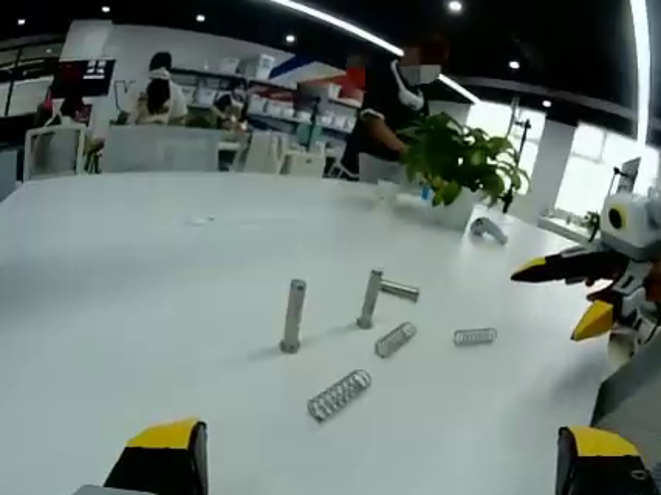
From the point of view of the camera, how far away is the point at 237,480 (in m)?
0.132

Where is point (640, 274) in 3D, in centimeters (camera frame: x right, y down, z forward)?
(30.4, 1.9, 21.7)

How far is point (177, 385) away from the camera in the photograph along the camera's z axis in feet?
0.617

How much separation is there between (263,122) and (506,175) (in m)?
4.653

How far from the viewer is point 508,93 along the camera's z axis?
4.726 metres

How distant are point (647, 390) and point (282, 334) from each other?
36.5 centimetres

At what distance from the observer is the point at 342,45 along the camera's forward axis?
4.704 meters

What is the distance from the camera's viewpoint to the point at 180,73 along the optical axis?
4.366 meters

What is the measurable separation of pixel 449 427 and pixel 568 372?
19.0 centimetres

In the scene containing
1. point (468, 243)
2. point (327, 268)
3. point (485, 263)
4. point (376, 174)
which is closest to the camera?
point (327, 268)

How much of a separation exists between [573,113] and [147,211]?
603.7 cm

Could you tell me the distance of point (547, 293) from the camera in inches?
20.17

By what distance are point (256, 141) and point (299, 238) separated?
2467mm

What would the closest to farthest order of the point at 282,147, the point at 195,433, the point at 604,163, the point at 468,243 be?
the point at 195,433 → the point at 468,243 → the point at 282,147 → the point at 604,163

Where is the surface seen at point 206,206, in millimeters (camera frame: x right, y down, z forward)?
(-259, -87, 645)

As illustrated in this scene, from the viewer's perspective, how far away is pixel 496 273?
571 mm

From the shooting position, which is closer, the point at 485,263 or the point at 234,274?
the point at 234,274

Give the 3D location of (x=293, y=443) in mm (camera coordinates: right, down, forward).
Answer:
(-26, 110, 164)

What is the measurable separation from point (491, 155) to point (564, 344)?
1.963 feet

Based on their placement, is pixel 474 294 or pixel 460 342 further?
pixel 474 294

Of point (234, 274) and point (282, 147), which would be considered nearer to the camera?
point (234, 274)

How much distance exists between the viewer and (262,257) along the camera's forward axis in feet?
1.413

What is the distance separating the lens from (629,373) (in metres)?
0.225
